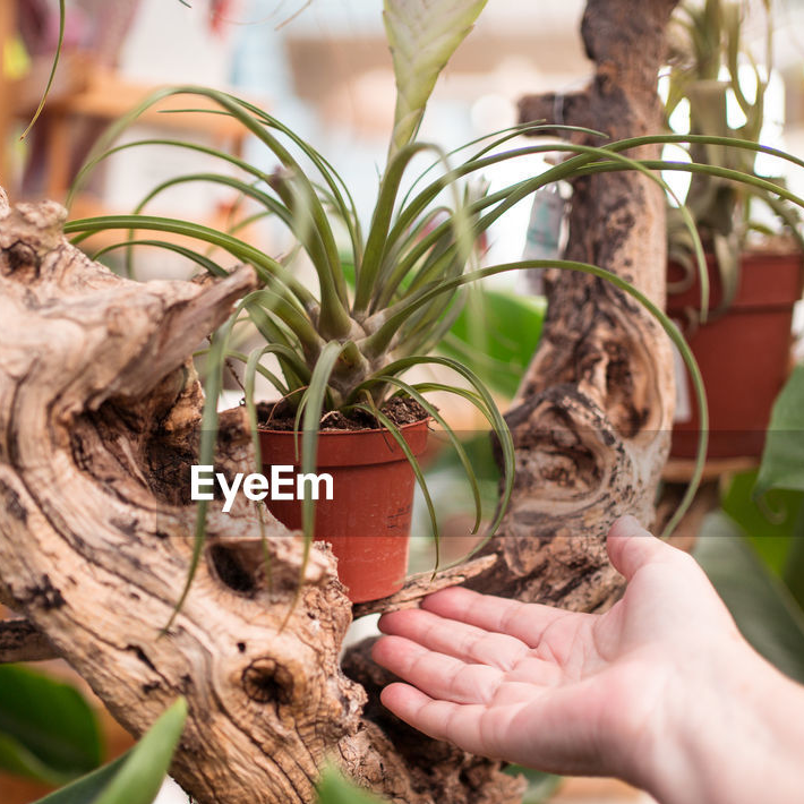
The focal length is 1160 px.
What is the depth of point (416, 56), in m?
0.36
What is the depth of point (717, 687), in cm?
32.7
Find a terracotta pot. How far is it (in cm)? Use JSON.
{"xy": [736, 355], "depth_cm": 58.9}
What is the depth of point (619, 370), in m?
0.51
